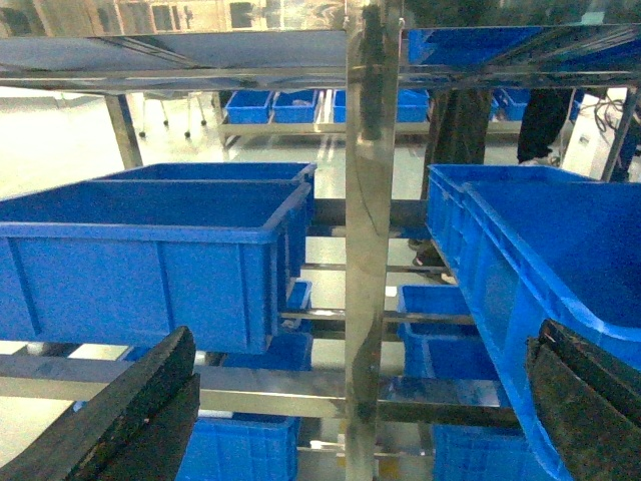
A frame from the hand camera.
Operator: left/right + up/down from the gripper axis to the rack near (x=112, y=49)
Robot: Left 21.8 cm, then up 3.7 cm.
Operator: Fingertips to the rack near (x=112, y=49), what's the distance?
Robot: 42.9 cm.
